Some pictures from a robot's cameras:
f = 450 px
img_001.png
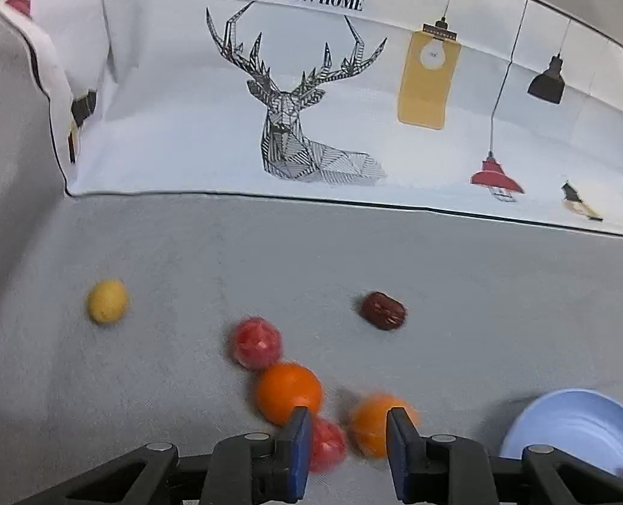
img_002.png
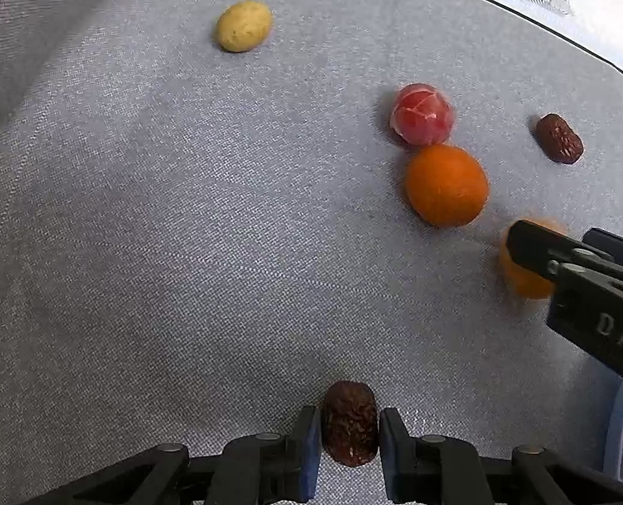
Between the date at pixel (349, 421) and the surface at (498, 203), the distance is 14.2 cm.
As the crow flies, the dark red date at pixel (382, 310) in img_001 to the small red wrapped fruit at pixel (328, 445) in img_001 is 11.6 cm.
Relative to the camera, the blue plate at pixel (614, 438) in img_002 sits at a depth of 16.7 cm.
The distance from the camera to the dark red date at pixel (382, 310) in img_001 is 31.0 cm.
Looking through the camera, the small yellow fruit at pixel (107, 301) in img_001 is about 25.6 cm away.
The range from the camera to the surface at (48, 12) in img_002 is 16.8 cm.
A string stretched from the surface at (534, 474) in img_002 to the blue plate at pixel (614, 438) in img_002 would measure 14.7 cm.
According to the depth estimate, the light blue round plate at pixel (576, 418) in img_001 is 27.9 cm from the camera.
